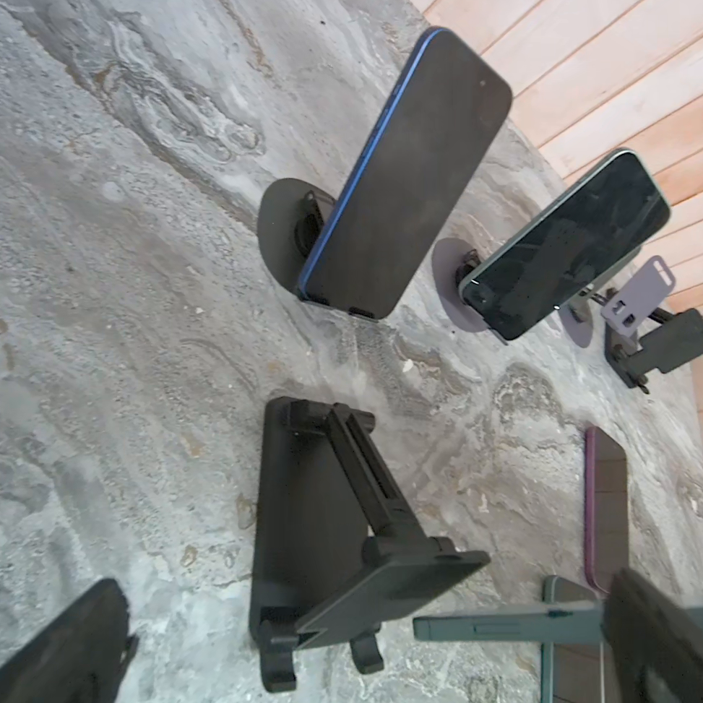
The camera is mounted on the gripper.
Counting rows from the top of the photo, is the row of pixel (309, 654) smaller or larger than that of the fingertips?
larger

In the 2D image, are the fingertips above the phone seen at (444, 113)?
no

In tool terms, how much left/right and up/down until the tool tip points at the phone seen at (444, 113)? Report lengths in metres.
right by 0.039, up by 0.065

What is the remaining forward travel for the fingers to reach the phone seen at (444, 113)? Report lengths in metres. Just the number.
0.200

